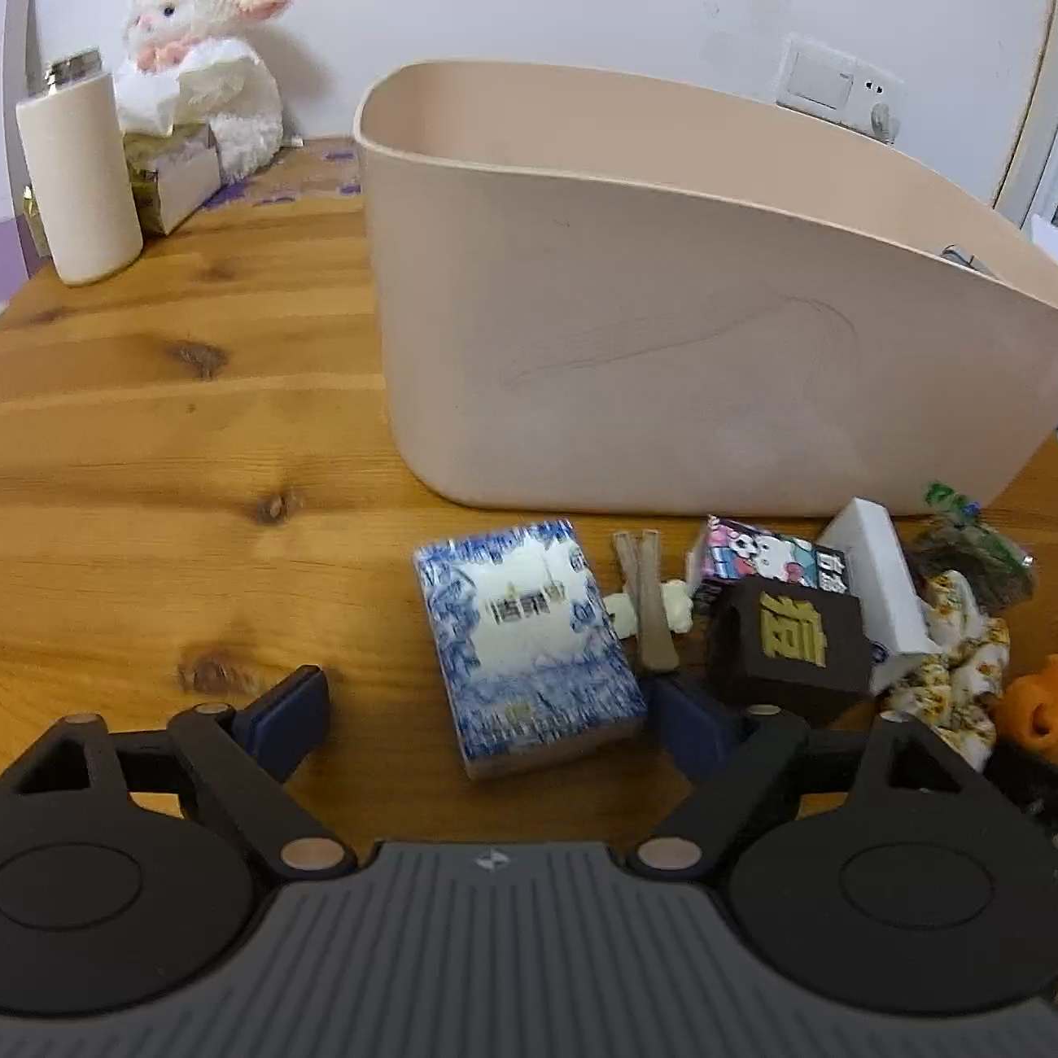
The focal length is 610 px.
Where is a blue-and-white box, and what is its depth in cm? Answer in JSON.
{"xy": [527, 644], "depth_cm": 15.5}
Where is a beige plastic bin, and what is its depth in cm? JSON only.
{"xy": [653, 343], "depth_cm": 14.1}
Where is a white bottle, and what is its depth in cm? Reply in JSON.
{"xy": [80, 180], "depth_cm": 26.1}
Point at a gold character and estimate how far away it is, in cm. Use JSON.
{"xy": [788, 644], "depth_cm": 14.8}
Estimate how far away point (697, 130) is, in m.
0.261
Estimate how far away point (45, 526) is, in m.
0.192
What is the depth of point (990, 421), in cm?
16.3
